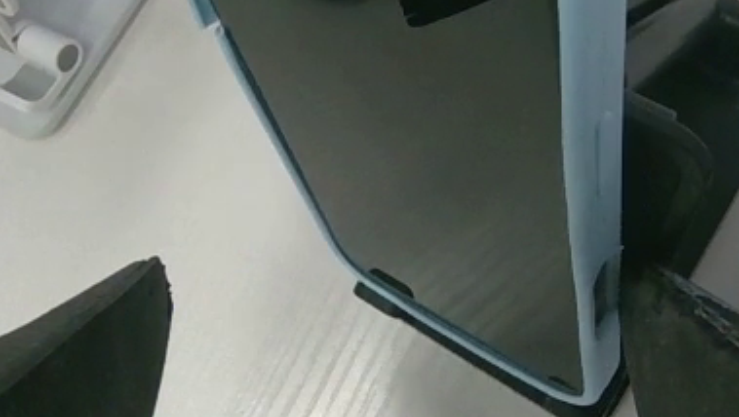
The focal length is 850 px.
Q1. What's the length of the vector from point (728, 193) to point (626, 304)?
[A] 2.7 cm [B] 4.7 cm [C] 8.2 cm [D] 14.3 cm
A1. C

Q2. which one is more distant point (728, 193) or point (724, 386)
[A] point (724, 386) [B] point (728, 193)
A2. B

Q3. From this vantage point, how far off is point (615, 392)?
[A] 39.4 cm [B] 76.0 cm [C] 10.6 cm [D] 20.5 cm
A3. D

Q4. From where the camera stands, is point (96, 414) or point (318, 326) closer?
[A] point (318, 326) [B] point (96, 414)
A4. B

